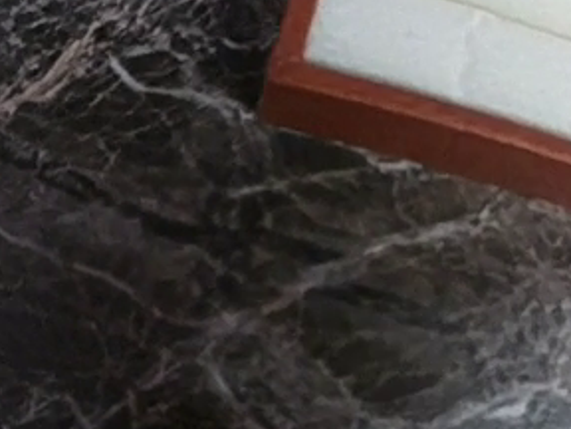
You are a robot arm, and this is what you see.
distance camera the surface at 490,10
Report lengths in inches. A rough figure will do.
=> 3in
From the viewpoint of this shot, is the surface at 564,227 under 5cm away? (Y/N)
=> N
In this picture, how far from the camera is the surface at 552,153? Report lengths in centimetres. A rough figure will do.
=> 7cm
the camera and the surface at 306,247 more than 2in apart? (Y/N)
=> Y
